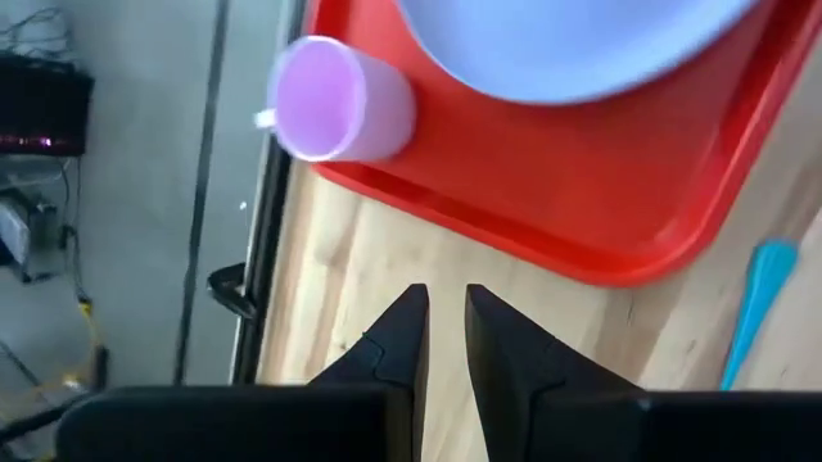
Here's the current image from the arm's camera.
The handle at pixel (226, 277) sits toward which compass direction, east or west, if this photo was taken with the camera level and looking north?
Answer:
west
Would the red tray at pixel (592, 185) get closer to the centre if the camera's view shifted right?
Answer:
yes
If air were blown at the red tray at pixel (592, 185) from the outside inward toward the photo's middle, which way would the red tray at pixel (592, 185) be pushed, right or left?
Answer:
left
